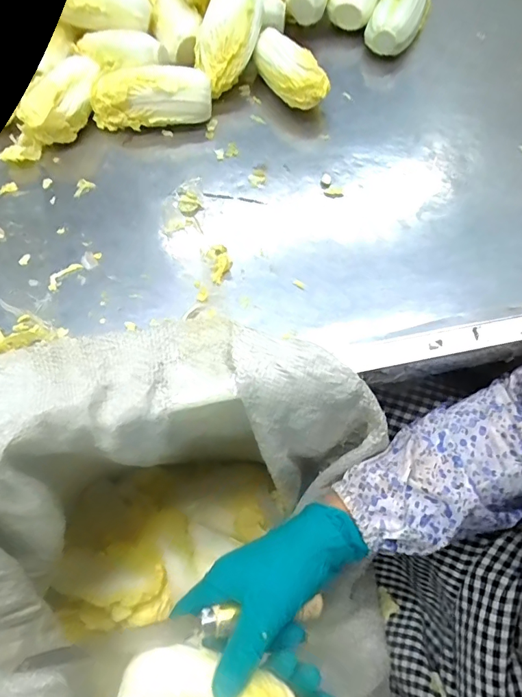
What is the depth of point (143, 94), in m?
0.408
